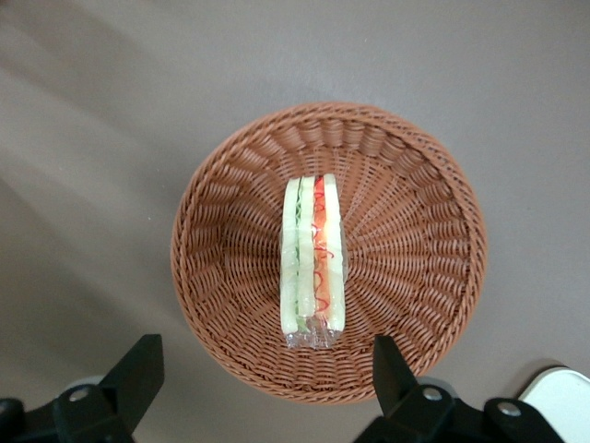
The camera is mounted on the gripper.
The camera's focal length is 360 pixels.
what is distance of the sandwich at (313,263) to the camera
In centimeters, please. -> 28.5 cm.
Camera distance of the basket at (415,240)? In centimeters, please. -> 36.7 cm.
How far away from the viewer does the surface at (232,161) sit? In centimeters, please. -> 32.2 cm.
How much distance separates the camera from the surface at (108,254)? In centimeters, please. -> 38.9 cm.
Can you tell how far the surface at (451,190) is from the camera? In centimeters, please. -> 31.7 cm.
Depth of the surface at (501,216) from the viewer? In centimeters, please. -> 37.8 cm.
